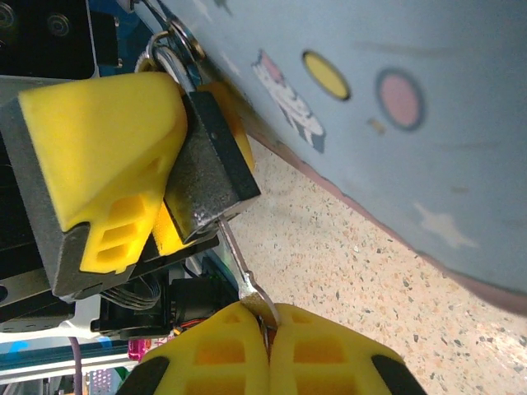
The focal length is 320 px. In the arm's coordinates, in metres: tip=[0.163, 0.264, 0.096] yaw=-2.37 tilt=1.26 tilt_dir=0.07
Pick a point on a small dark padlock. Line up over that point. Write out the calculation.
Small dark padlock: at (210, 169)
Where the gripper would land: (473, 304)
Error right in the picture ≈ 0.019 m (measured parallel to the ground, though from here the point appears left of the landing spot)
Error up in the picture ≈ 0.037 m
Picture right, in the arm's axes = (cos(yaw), sin(yaw)) = (cos(-2.37), sin(-2.37)) = (-0.717, -0.697)
Picture up, in the arm's axes = (-sin(yaw), cos(yaw)) = (0.697, -0.717)
Move = error right · picture right + error up · picture up = 0.019 · (-0.717, -0.697) + 0.037 · (0.697, -0.717) = (0.012, -0.040) m
New position = tip + move = (0.163, 0.264) + (0.012, -0.040) = (0.175, 0.224) m
Length of the move = √(0.012² + (-0.040)²) = 0.042 m
Lined up already (within 0.02 m)? 0.042 ≥ 0.02, so no
